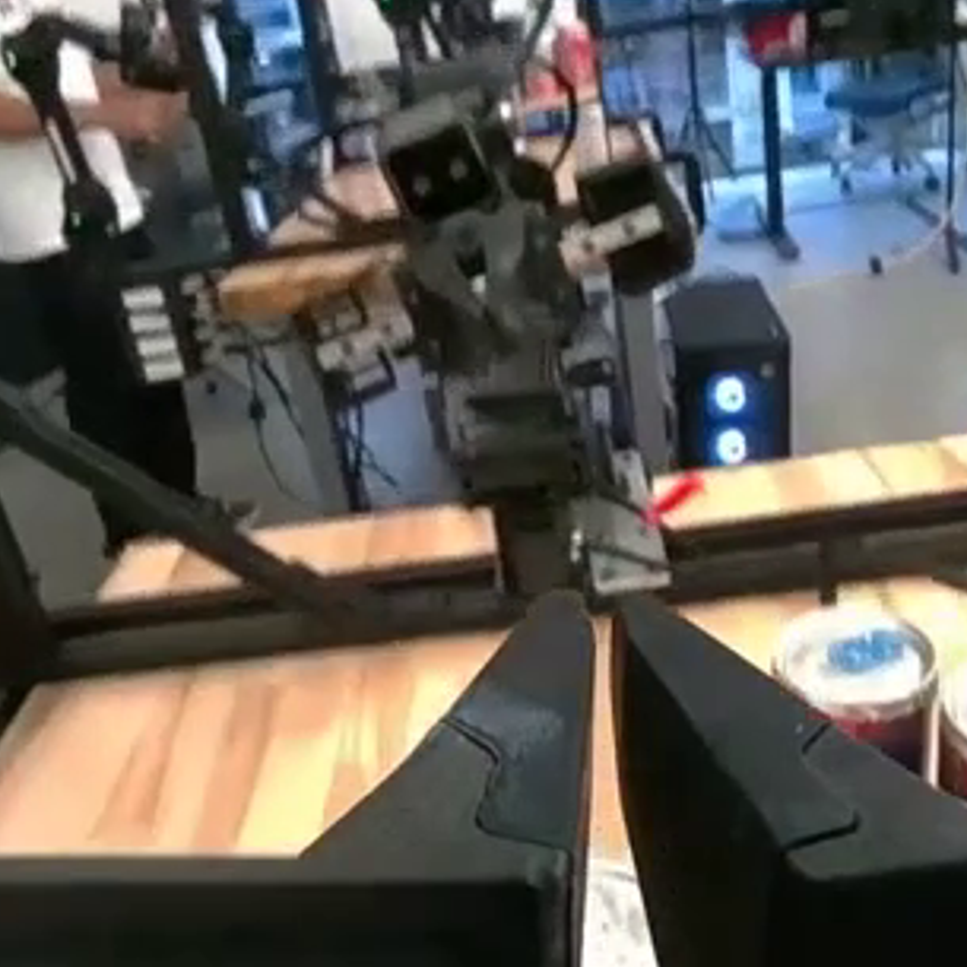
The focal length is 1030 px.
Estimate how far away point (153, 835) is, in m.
0.567
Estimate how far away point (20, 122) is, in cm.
193.7
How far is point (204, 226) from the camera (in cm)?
213.3
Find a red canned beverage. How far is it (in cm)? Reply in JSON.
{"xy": [854, 657], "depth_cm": 33.4}
